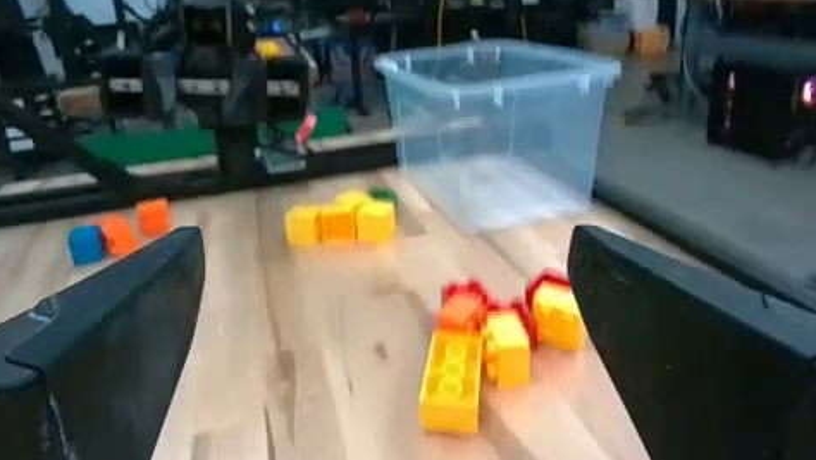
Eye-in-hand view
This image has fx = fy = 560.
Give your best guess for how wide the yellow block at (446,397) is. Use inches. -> I'd put it at 1.3 in.
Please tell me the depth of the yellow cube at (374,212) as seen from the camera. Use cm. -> 54.4 cm.
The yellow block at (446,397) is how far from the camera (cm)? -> About 31.3 cm.
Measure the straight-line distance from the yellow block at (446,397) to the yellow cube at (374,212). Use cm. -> approx 24.7 cm
